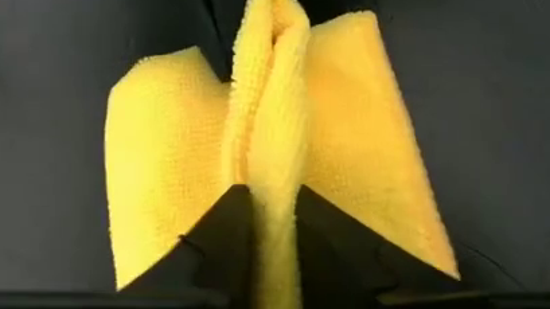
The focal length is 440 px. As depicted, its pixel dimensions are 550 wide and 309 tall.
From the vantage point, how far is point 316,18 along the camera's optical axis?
0.525ft

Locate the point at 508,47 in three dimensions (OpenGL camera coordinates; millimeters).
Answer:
(70, 32, -138)

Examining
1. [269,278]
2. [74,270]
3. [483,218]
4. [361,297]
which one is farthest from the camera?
[74,270]

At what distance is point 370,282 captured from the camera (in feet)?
0.208

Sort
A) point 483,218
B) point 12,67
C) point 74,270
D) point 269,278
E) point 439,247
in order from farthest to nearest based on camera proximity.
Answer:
point 12,67 > point 74,270 > point 483,218 > point 439,247 > point 269,278

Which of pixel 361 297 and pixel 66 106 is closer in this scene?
pixel 361 297

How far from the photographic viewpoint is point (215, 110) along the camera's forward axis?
0.125 m

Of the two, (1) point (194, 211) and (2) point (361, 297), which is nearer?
(2) point (361, 297)

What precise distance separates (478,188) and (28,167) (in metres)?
0.179

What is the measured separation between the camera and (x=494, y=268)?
12.7 centimetres

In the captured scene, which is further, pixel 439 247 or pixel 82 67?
pixel 82 67

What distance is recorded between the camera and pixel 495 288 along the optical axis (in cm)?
12.6

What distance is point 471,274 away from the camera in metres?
0.128

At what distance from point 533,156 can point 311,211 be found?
77 millimetres

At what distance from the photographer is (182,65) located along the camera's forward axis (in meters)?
0.133

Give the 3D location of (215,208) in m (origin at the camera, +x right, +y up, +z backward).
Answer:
(-0.012, -0.011, -0.088)

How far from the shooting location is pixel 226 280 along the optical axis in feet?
0.202

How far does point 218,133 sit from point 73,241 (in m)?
0.093

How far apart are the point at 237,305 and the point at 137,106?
86 millimetres

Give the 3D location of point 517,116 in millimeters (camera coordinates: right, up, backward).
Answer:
(69, 11, -134)

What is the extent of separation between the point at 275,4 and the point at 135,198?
2.60 inches

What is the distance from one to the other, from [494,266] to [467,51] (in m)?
0.064

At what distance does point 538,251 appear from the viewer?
0.410 feet
